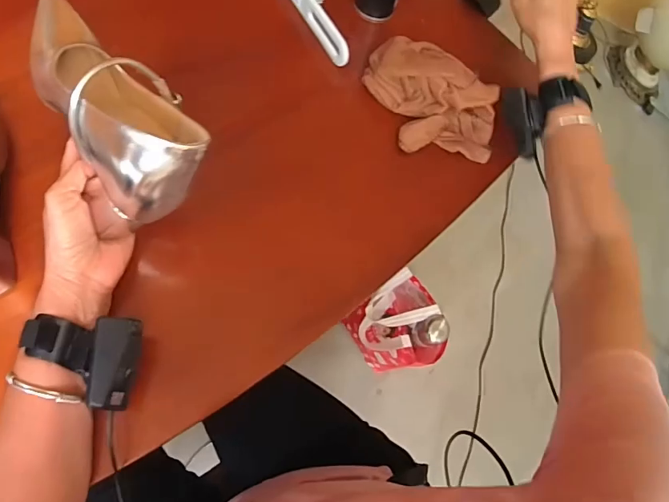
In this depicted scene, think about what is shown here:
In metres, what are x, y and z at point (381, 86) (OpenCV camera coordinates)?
(0.054, -0.166, 0.494)

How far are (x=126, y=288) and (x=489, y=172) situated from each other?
0.379 m

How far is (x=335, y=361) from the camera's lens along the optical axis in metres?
1.228

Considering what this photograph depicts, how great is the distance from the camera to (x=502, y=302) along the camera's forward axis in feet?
4.255

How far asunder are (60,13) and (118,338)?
280 mm

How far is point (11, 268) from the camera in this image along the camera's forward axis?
1.187ft

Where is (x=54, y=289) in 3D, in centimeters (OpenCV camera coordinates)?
(-20.5, 3.3, 32.3)

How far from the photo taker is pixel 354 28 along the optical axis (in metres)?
0.588

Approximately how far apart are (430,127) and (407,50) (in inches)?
3.44

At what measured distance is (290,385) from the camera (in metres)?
0.663

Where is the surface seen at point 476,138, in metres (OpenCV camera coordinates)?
(0.156, -0.113, 0.505)

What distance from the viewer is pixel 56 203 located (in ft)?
1.044

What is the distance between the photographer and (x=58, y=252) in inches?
12.71

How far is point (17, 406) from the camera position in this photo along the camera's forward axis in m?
0.291

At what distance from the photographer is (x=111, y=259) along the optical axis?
355 mm
